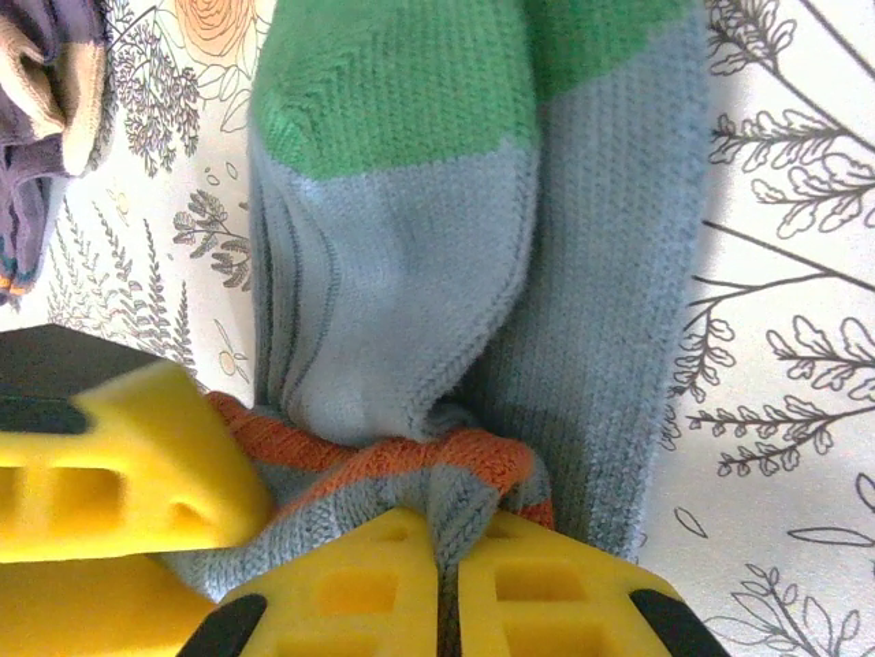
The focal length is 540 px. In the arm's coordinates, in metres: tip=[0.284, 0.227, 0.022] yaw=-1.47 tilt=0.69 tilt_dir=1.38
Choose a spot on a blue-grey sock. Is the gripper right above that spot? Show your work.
Blue-grey sock: at (412, 274)
Where the gripper would land: (499, 490)
Gap right in the image ≈ -0.009 m
Gap up in the image ≈ 0.044 m
Image right, in the arm's axes = (cos(yaw), sin(yaw)) = (cos(-1.47), sin(-1.47)) = (0.101, -0.995)
Image up, in the arm's axes = (-sin(yaw), cos(yaw)) = (0.995, 0.101)
Move = gap right · image right + gap up · image up = -0.009 · (0.101, -0.995) + 0.044 · (0.995, 0.101) = (0.043, 0.013) m
Target = tip + move = (0.284, 0.227) + (0.043, 0.013) = (0.327, 0.240) m
Length of the move = √(0.043² + 0.013²) = 0.045 m
Lined up (within 0.02 m)? 0.045 ≥ 0.02, so no
